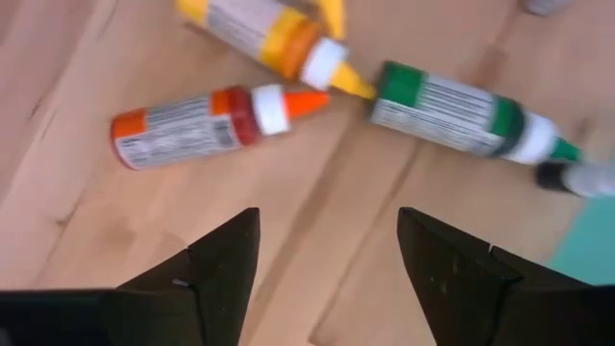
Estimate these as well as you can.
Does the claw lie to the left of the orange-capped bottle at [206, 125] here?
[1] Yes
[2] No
[2]
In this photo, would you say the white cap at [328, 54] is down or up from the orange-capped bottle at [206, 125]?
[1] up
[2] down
[1]
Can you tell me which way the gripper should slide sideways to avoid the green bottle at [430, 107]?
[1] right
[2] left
[2]
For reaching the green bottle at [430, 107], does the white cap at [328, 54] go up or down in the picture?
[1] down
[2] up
[1]
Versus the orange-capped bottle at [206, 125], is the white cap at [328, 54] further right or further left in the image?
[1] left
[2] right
[2]
